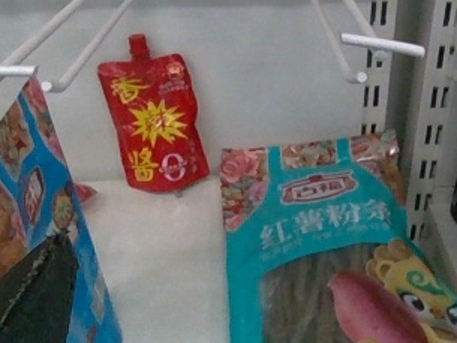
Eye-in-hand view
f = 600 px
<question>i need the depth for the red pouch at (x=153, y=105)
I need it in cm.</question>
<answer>64 centimetres.</answer>
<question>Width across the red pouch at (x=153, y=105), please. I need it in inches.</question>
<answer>4 inches.</answer>
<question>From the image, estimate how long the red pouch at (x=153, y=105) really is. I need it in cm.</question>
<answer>18 centimetres.</answer>
